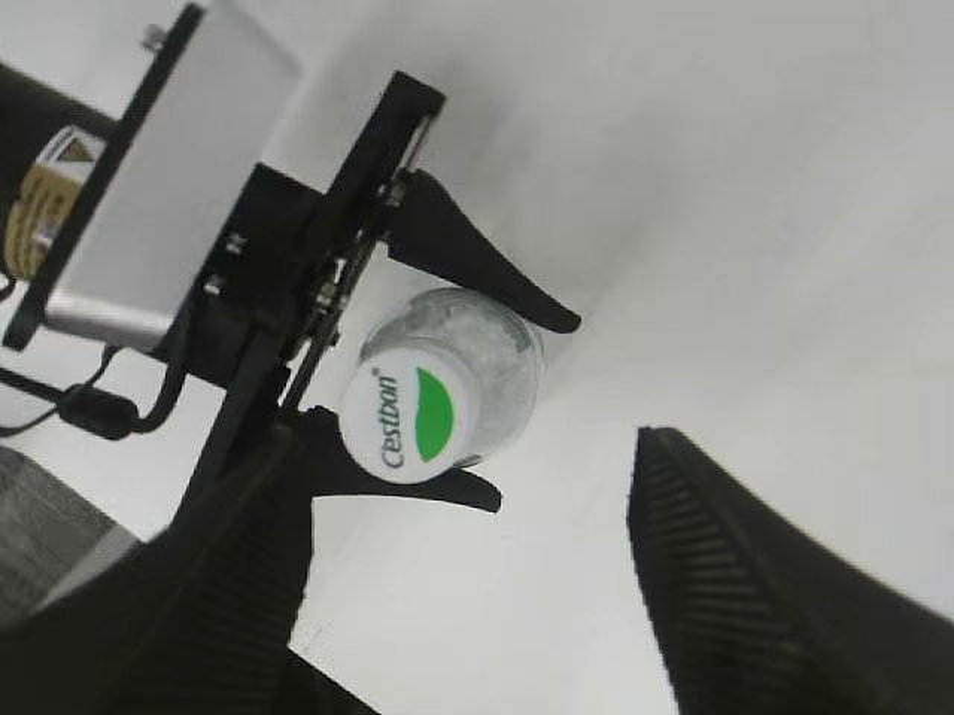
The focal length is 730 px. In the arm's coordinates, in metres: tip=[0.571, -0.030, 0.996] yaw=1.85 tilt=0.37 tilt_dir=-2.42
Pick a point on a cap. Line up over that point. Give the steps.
Cap: at (413, 416)
Spot straight below the gripper: (524, 376)
Offset right in the image ≈ -0.019 m
Offset up in the image ≈ 0.001 m
Image right, in the arm's axes = (cos(yaw), sin(yaw)) = (cos(1.85), sin(1.85)) = (-0.276, 0.961)
Image up, in the arm's axes = (-sin(yaw), cos(yaw)) = (-0.961, -0.276)
Move = offset right × image right + offset up × image up = -0.019 × (-0.276, 0.961) + 0.001 × (-0.961, -0.276) = (0.004, -0.019) m
Target = tip + move = (0.571, -0.030) + (0.004, -0.019) = (0.575, -0.049) m
Distance to move = √(0.004² + (-0.019)²) = 0.019 m
Lined up before the move (within 0.02 m)? 0.019 < 0.02, so yes
